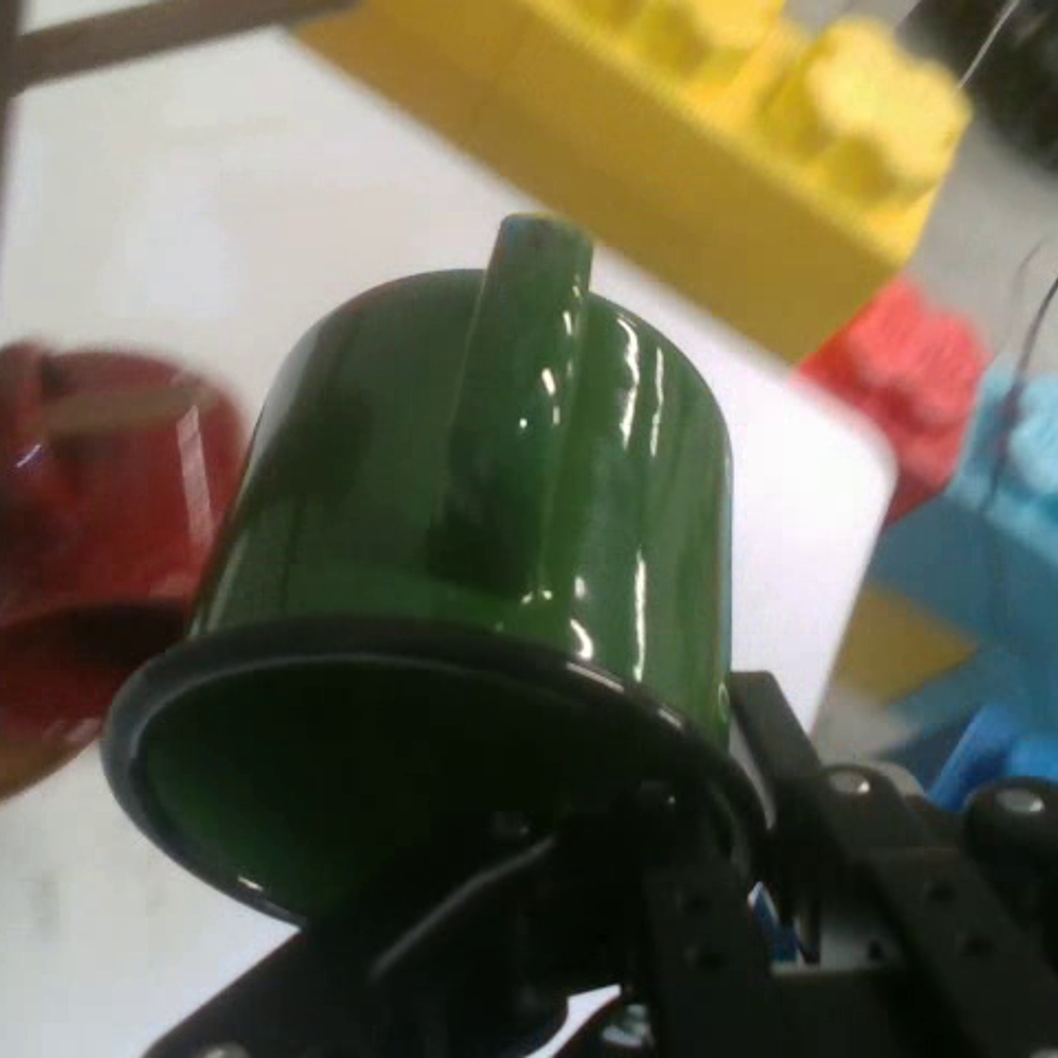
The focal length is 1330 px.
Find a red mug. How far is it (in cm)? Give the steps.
Pixel: (115, 450)
Edge pixels: (64, 739), (119, 352)
Size in the image = sqrt((119 - 64)^2 + (739 - 352)^2) = 391 px
Physical size: about 11.7 cm
Depth = focal length * physical size / size in the image = 1330 * 11.7 / 391 = 39.8 cm
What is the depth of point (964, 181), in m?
1.83
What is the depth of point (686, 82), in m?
0.91
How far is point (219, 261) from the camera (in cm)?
56.2
